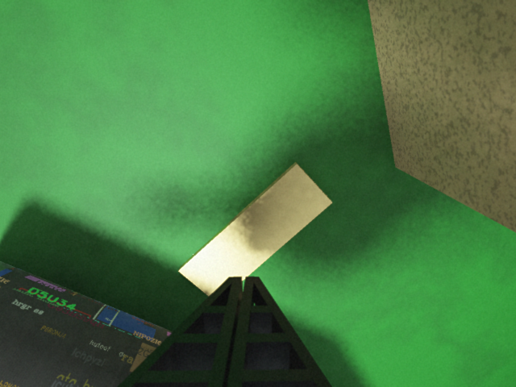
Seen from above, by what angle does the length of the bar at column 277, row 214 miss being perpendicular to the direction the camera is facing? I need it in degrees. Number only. 43
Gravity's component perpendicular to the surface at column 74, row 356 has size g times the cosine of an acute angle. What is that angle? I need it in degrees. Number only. 74
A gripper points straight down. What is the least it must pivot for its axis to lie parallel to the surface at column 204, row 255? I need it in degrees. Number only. 89
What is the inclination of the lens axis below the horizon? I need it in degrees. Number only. 73
